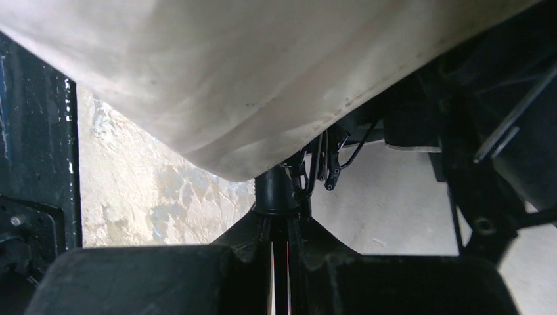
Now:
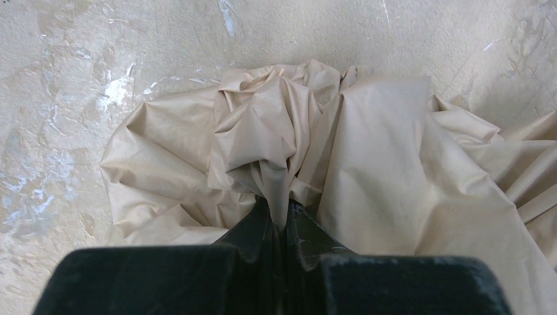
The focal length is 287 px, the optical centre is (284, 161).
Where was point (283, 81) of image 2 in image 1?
out of view
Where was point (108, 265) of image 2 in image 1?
on the gripper
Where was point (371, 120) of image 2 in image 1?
out of view
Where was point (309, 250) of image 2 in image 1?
on the gripper
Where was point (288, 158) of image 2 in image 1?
out of view
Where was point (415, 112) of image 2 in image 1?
out of view
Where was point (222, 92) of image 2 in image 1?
out of view
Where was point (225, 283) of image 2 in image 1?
on the gripper
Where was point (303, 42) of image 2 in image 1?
out of view
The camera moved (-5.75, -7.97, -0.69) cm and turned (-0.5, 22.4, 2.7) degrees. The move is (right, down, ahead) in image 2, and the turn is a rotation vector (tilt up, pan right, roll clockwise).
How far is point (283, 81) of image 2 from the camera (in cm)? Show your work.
Same point in image 1: out of view, so can't triangulate
Depth ≈ 12.4 cm
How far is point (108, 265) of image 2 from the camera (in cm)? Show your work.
Same point in image 1: it moves with the camera, so can't triangulate
Depth ≈ 3.3 cm
